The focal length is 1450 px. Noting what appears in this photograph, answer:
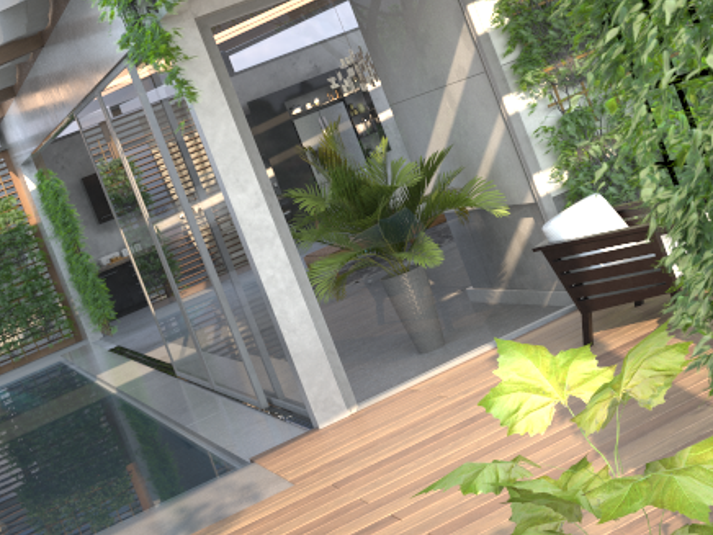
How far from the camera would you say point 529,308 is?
959 centimetres

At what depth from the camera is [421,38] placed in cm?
938

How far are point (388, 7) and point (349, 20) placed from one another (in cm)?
28

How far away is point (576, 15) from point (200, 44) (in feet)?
16.9

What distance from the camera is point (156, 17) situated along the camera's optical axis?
8175 millimetres

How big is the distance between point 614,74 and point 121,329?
1780 centimetres

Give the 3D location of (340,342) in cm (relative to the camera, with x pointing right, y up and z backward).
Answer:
(-10, -47, -921)

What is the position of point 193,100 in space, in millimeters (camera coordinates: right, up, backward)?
(-952, 977, -8461)

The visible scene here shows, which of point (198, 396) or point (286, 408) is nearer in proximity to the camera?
point (286, 408)

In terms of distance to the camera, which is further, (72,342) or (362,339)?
(72,342)

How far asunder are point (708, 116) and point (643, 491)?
7.75 ft

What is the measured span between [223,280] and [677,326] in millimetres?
6898

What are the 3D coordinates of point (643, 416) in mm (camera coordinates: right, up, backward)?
(1307, -673, -6660)

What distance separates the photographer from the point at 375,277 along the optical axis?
9.28m

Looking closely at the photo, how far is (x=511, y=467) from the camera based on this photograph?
5.21 ft

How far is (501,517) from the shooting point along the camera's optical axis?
238 inches

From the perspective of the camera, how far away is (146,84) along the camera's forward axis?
1049cm

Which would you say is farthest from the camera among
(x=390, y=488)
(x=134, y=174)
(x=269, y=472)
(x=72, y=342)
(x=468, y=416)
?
(x=72, y=342)

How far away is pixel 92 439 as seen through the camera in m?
12.8

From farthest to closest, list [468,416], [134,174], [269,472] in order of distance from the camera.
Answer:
1. [134,174]
2. [269,472]
3. [468,416]

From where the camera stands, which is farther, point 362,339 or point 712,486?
point 362,339

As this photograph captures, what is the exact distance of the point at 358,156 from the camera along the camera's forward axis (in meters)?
9.25

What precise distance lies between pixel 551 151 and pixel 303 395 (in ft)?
7.56
